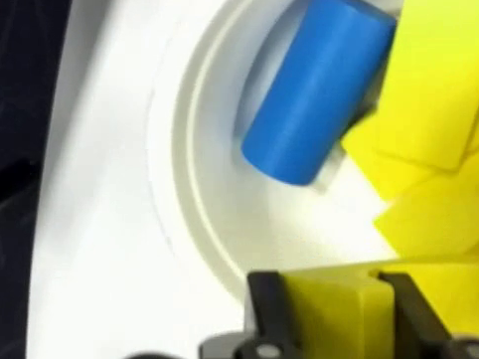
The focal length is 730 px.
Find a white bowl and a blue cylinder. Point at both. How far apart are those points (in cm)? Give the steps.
White bowl: at (248, 223), depth: about 27.4 cm
Blue cylinder: at (336, 54), depth: about 22.5 cm
Difference in the image plane: about 5.6 cm
Depth difference = 27.4 - 22.5 = 4.9 cm
Straight-line distance = sqrt(difference in the image plane^2 + depth difference^2) = sqrt(5.6^2 + 4.9^2) = 7.4 cm
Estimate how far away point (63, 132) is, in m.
0.30
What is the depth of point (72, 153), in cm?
30.0
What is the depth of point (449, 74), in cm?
22.2
